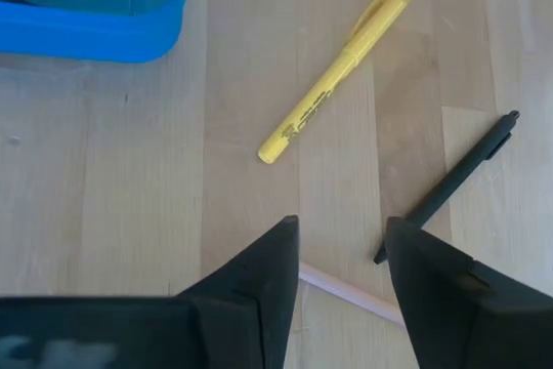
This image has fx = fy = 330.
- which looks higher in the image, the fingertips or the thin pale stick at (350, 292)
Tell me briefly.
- The fingertips are higher in the image.
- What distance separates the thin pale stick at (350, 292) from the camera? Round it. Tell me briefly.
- The camera is 16 centimeters from the thin pale stick at (350, 292).
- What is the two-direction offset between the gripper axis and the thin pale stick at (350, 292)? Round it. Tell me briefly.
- Approximately 1 centimeter right and 5 centimeters down.
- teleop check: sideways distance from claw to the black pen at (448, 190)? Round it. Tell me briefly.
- Approximately 7 centimeters right.
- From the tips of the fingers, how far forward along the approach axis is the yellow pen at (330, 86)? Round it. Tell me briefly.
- Still 8 centimeters.
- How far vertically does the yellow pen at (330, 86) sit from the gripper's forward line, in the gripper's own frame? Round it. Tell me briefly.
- It's 4 centimeters up.
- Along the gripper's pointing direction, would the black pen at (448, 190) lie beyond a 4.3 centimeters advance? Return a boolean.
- true
